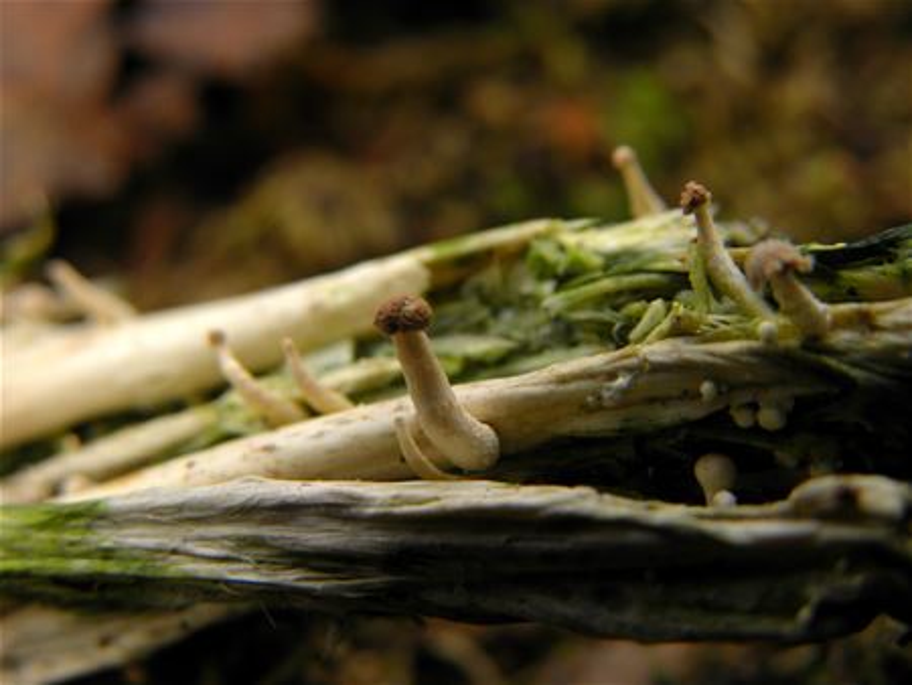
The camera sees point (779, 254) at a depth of 72 millimetres.
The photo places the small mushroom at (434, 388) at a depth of 76 millimetres.
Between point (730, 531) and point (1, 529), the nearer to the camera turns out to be point (730, 531).
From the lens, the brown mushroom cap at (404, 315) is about 73 millimetres away.
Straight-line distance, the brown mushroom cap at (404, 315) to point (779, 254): 18 millimetres.
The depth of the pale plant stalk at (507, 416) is 81 millimetres.
